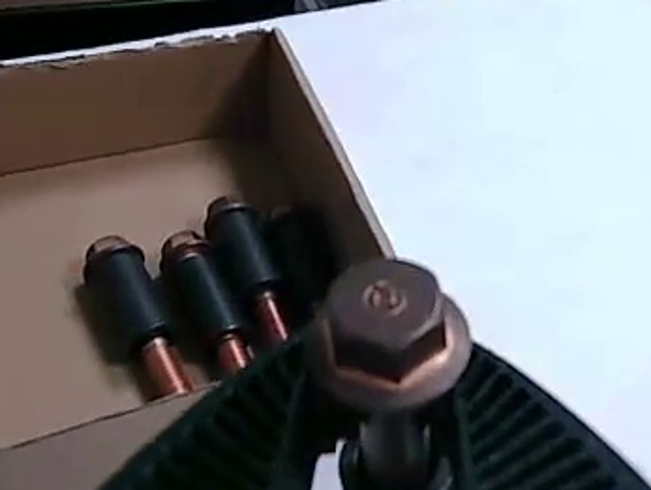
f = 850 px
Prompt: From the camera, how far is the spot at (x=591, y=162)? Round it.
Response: 15 inches

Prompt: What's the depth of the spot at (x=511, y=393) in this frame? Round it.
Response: 4 inches

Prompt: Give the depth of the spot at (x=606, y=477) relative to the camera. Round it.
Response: 4 inches

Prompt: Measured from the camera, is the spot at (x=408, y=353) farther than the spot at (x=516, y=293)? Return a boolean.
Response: false

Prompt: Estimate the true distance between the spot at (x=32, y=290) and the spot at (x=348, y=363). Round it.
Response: 9 inches

